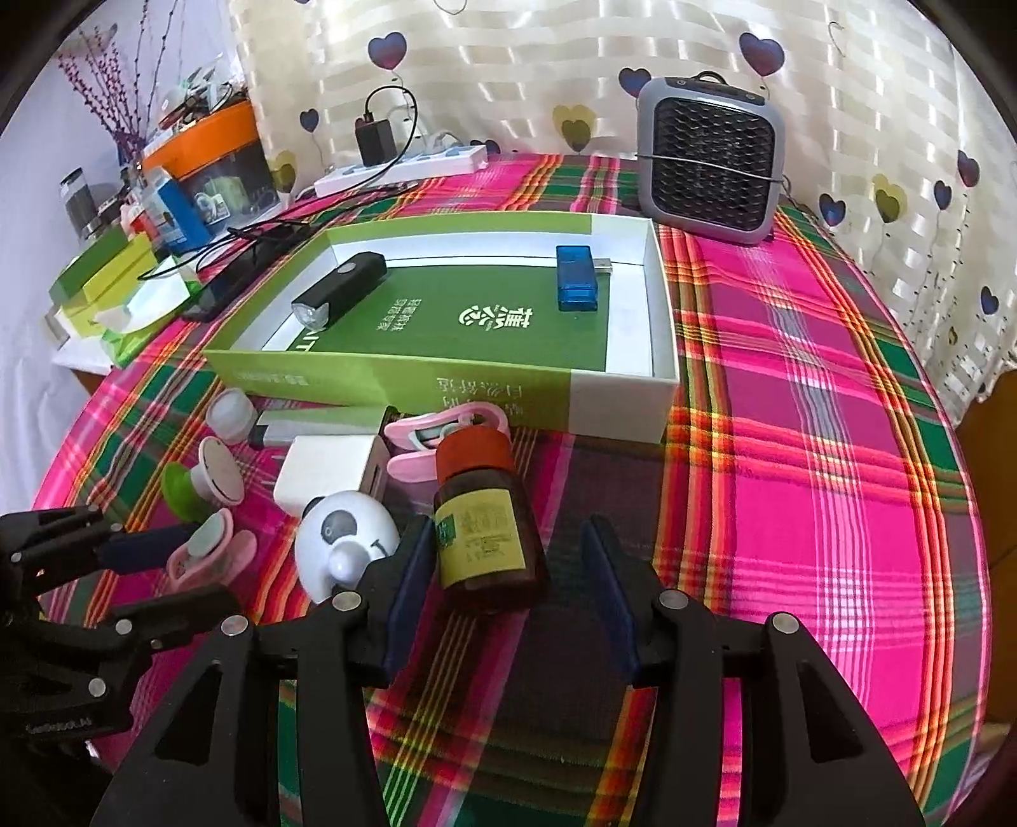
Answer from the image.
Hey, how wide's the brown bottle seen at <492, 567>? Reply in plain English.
Around 1.1 inches, I'd say.
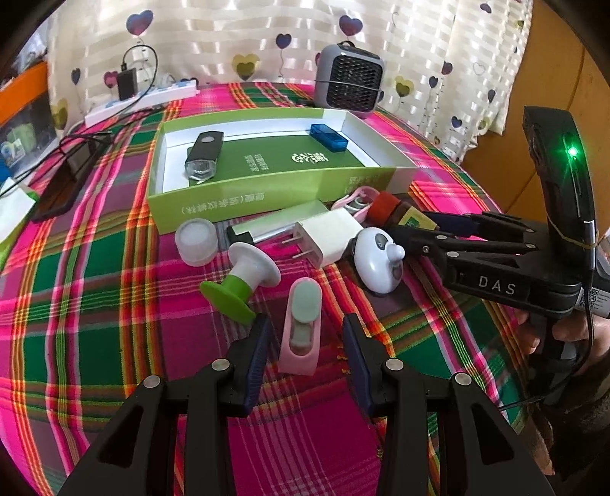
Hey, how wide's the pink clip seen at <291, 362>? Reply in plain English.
Around 0.7 inches, I'd say.
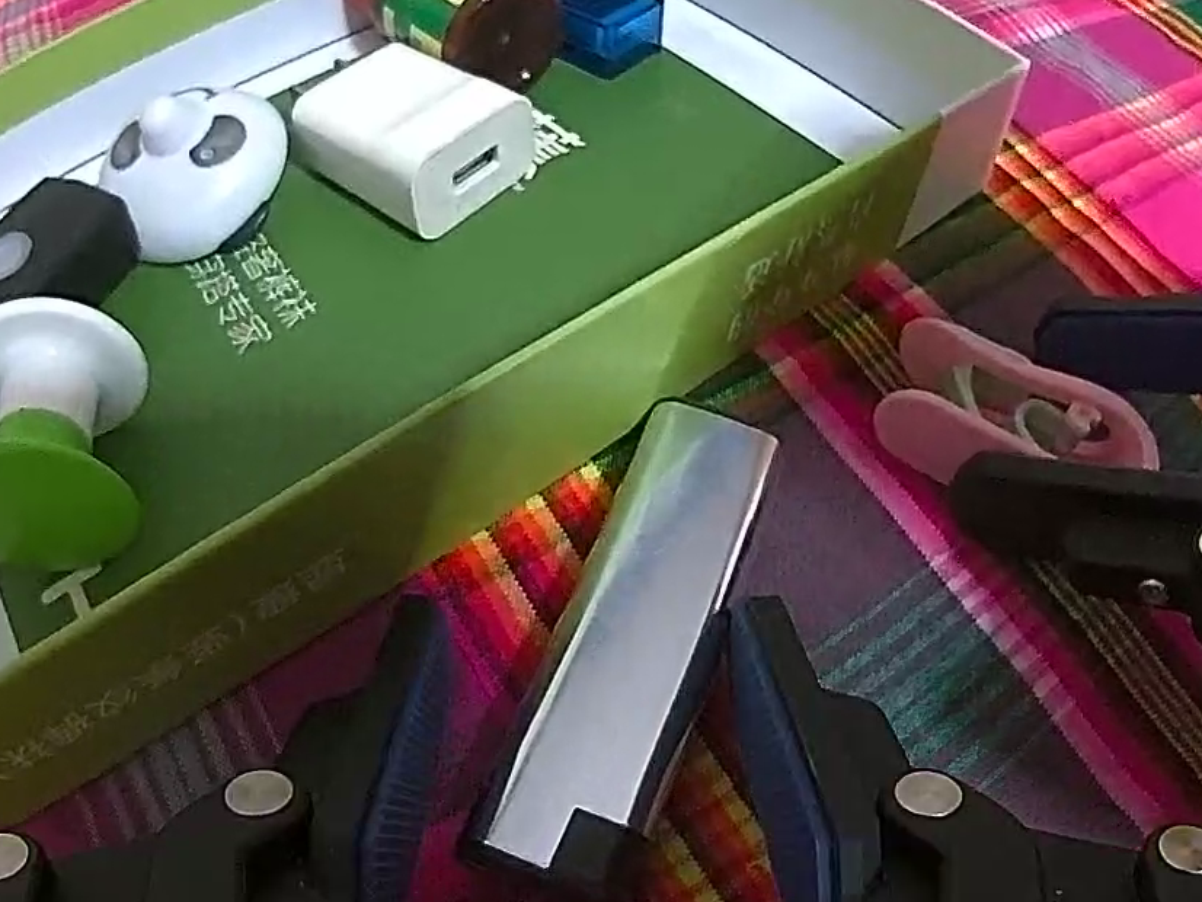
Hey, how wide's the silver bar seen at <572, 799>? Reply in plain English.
Around 0.8 inches, I'd say.
